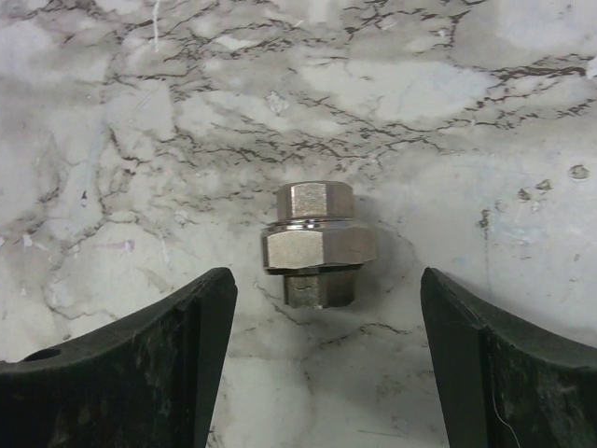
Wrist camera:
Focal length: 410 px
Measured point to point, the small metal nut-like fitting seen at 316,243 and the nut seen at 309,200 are 18 mm apart.
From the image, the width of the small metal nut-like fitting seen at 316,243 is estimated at 38 mm.
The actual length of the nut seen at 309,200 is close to 26 mm.
